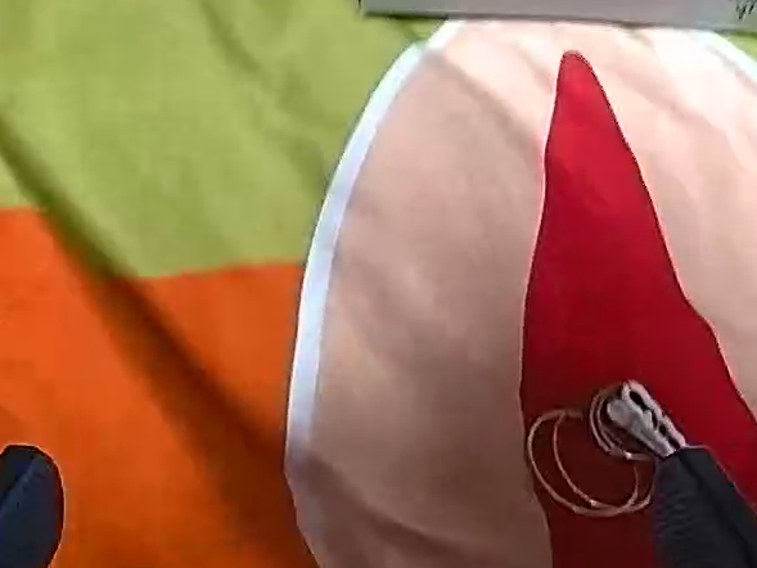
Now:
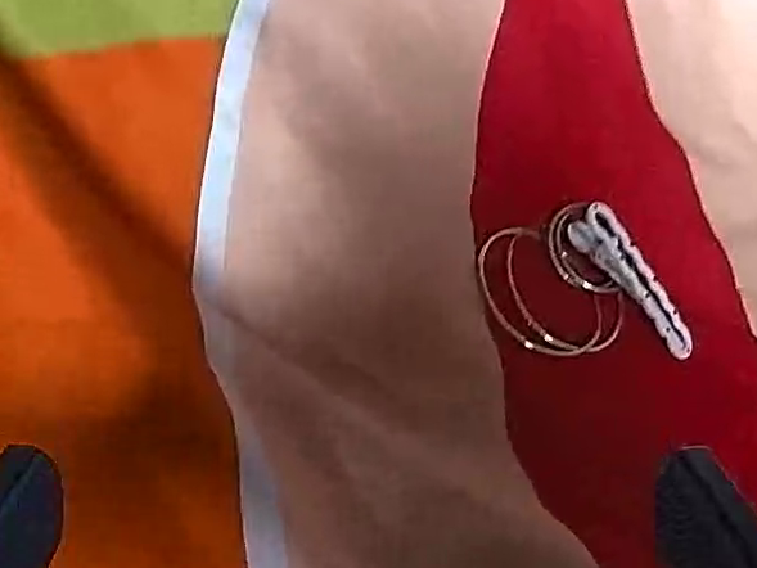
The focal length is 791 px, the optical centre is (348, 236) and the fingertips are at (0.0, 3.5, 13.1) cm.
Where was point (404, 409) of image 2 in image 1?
[465, 566]
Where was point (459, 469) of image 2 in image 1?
out of view
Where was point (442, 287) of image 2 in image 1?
[496, 463]
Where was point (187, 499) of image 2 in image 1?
out of view
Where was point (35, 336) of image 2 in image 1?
[152, 504]
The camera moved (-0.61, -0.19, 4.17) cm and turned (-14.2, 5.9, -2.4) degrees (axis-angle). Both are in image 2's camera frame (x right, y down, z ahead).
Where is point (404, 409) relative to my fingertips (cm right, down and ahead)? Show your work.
Same point in image 1: (465, 566)
Lens distortion: too large to triangulate
Depth by eye ~ 20.1 cm
Right of the camera = (x - centre x) * depth / focal length = (404 - 348) * 20.1 / 791 = 1.4 cm
Down from the camera = (y - centre y) * depth / focal length = (409 - 236) * 20.1 / 791 = 4.4 cm
From the fingertips = (right, down, depth) - fingertips = (1.4, 4.4, 20.1) - (0.0, 3.5, 13.1) = (1.4, 0.9, 7.0) cm
Is that point where the fingertips would close? no
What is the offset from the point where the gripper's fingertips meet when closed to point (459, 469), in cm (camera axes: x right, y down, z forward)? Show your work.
Same point in image 1: out of view, so can't triangulate
Depth by eye ~ 18.8 cm
Right of the camera ~ 2.7 cm
Down from the camera ~ 5.8 cm
From the fingertips = (right, down, depth) - fingertips = (2.7, 5.8, 18.8) - (0.0, 3.5, 13.1) = (2.7, 2.3, 5.7) cm
Is that point where the fingertips would close? no
